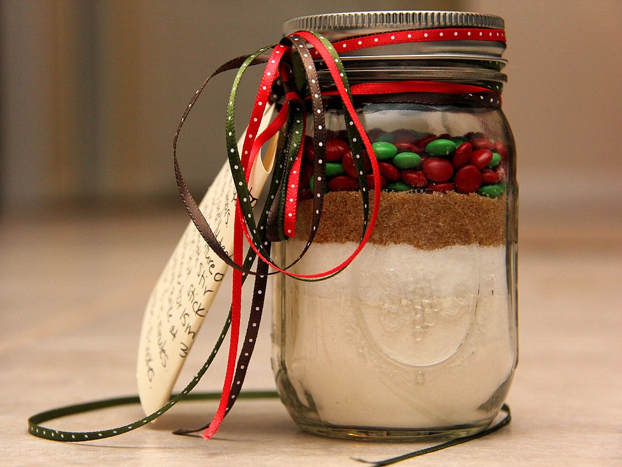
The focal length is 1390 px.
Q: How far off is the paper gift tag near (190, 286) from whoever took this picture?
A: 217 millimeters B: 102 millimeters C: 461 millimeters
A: C
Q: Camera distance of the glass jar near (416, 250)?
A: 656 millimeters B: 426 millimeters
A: B
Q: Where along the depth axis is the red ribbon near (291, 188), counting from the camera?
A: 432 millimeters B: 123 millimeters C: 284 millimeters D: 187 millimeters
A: A
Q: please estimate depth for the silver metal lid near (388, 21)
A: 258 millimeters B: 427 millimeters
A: B
